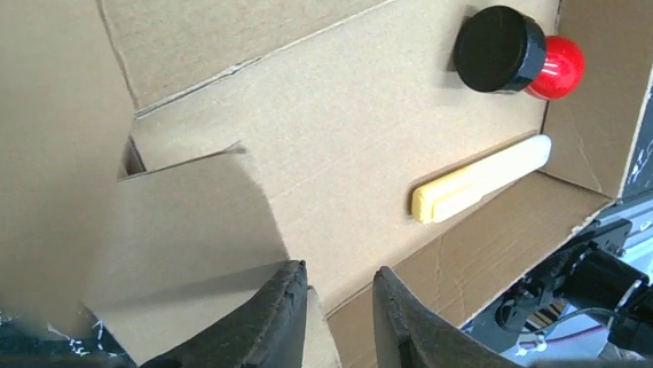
A gripper closing on the black cap @ <501, 42> needs an opening of about 4.3 cm.
The depth at the black cap @ <501, 42> is 23.5 cm.
